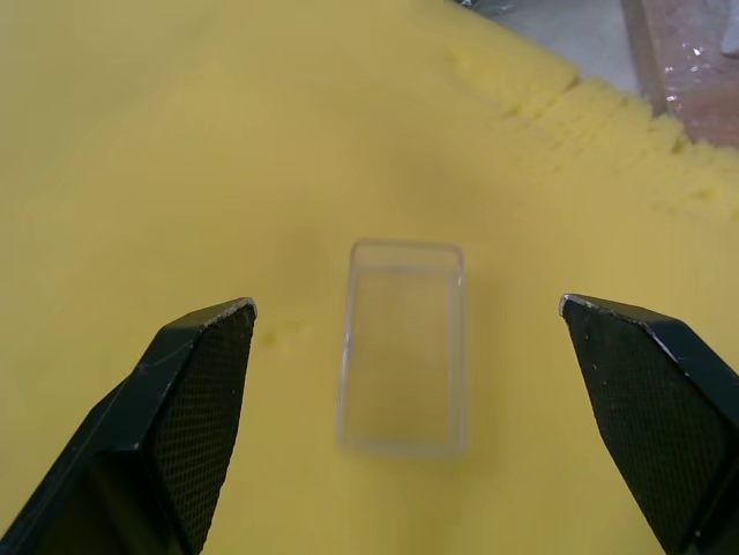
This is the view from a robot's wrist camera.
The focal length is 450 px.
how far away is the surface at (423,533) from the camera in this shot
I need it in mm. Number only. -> 98
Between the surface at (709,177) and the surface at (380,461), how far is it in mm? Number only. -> 149
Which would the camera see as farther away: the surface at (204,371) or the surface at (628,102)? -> surface at (628,102)
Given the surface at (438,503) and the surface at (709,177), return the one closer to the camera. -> surface at (438,503)
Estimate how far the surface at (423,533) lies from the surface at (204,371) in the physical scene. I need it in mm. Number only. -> 62
